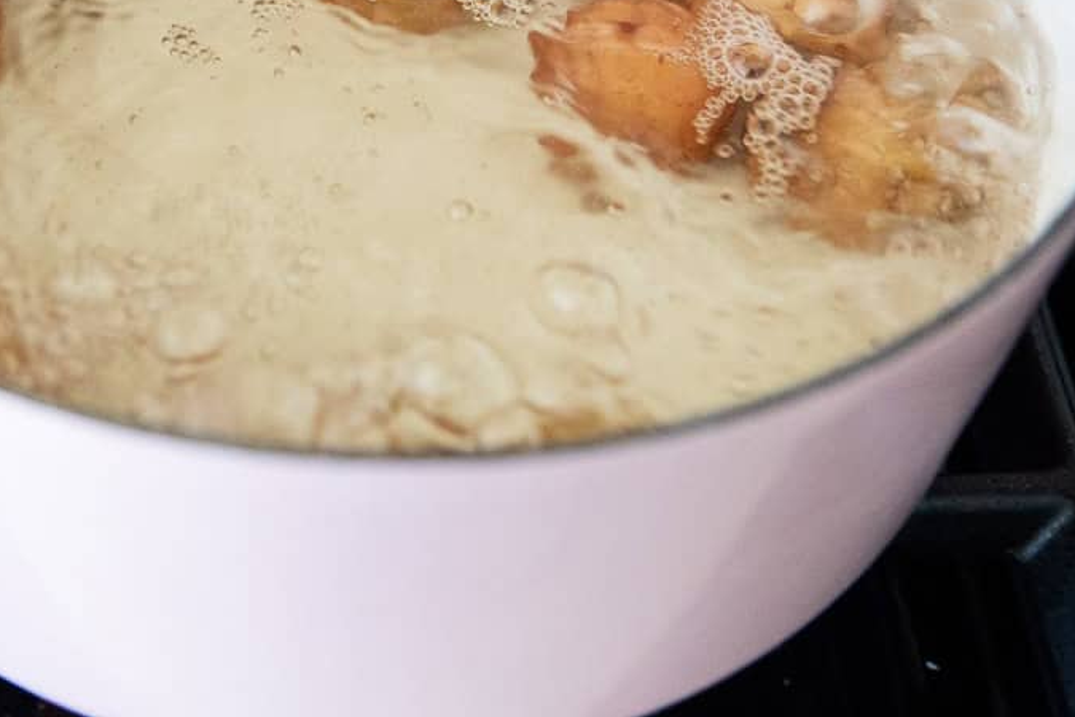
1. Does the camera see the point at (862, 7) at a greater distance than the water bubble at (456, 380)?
Yes
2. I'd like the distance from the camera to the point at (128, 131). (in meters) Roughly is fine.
0.50 meters
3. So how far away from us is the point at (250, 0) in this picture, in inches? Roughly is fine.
21 inches
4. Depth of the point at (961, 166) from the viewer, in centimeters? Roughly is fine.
50 centimeters
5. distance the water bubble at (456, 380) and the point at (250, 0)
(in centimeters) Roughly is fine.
11 centimeters
